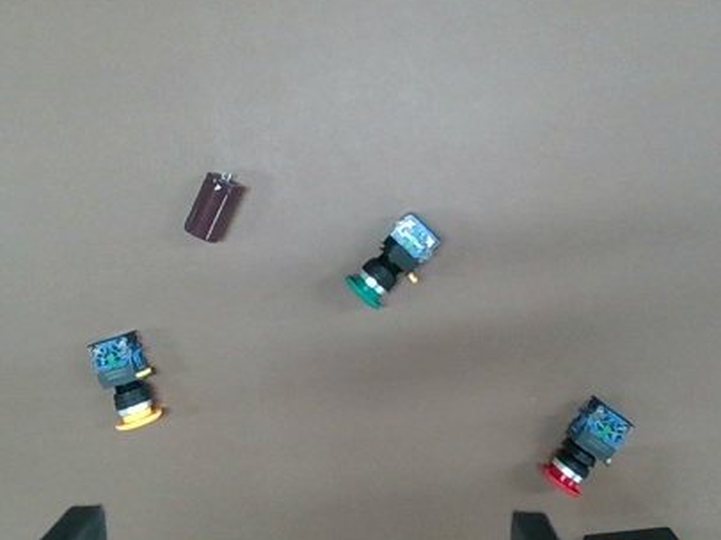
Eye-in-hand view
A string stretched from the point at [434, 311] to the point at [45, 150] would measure 0.352m.
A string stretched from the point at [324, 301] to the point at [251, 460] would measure 0.158m.
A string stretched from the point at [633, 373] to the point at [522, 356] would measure 0.092m.
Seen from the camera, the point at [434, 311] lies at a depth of 0.571m.
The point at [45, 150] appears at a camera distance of 0.574m.
